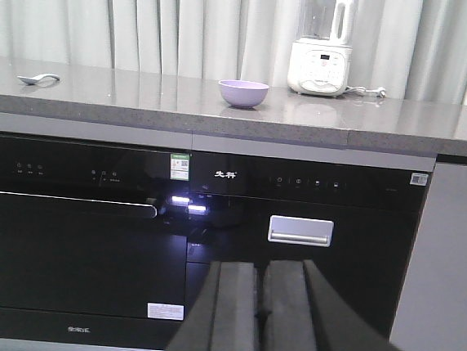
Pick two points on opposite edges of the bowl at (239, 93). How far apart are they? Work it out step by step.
Actual size ≈ 11.5 cm
Endpoints: (220, 92), (265, 95)
Size in the image = √((265 − 220)² + (95 − 92)²) = 45 px
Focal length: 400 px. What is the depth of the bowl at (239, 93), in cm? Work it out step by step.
Depth = focal length × actual size / size in the image = 400 × 11.5 / 45 = 102.2 cm
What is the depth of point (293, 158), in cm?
98.7
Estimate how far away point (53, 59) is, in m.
1.534
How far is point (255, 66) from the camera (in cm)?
152.4
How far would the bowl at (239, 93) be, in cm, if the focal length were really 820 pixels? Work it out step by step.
Depth = focal length × actual size / size in the image = 820 × 11.5 / 45 = 209.6 cm
